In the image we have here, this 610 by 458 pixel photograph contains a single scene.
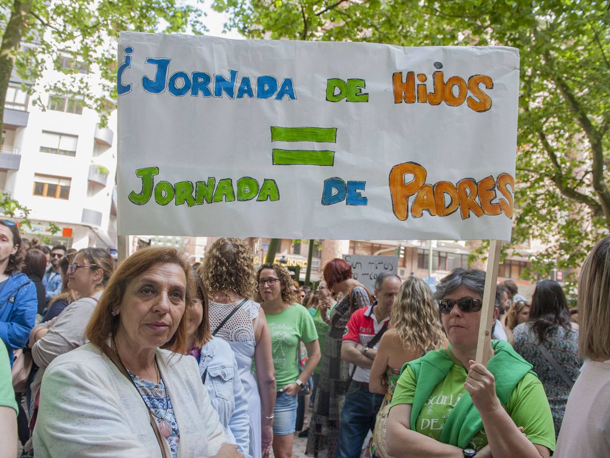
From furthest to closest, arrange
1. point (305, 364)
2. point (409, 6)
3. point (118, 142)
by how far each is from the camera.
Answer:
point (409, 6) → point (305, 364) → point (118, 142)

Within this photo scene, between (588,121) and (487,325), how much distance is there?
11.0 m

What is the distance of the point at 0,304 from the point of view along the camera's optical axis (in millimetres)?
4037

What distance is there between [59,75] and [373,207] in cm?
3395

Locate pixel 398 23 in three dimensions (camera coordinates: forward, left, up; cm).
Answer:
(1213, -210, 463)

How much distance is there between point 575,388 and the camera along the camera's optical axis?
6.44 feet

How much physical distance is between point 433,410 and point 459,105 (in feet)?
4.99

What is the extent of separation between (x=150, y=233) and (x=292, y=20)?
9.96m

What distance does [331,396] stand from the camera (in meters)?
5.23

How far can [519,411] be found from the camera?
2.29 m

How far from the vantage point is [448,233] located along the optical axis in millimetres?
2659

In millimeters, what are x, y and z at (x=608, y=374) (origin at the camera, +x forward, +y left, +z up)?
(1825, -1017, -489)

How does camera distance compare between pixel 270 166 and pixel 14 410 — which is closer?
pixel 14 410

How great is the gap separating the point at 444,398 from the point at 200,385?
1118mm

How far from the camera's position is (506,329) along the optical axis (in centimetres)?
630

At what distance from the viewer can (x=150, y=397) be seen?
209 centimetres

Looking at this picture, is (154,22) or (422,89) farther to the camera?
(154,22)

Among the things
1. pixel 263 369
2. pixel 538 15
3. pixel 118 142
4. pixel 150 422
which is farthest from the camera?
pixel 538 15

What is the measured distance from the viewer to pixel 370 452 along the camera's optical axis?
3.54 metres

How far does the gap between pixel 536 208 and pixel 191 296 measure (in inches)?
534

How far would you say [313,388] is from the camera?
7.16 meters

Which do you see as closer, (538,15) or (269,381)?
(269,381)

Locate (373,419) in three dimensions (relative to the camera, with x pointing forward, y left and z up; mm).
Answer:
(4535, -580, -1605)
